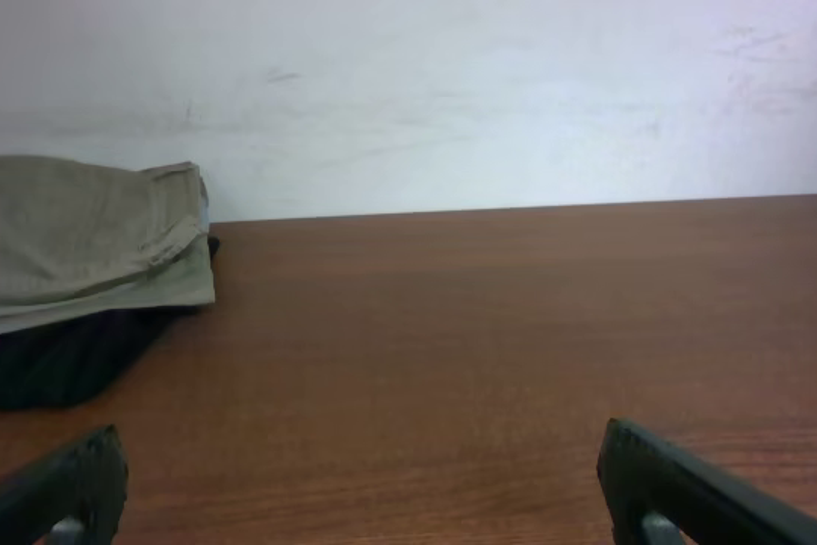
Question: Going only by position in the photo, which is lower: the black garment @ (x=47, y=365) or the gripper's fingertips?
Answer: the gripper's fingertips

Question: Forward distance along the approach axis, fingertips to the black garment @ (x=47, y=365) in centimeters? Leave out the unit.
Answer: 21.6

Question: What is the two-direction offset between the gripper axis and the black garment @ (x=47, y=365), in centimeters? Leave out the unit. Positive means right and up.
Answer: (-23.0, -14.2)

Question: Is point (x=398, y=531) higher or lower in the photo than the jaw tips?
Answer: lower

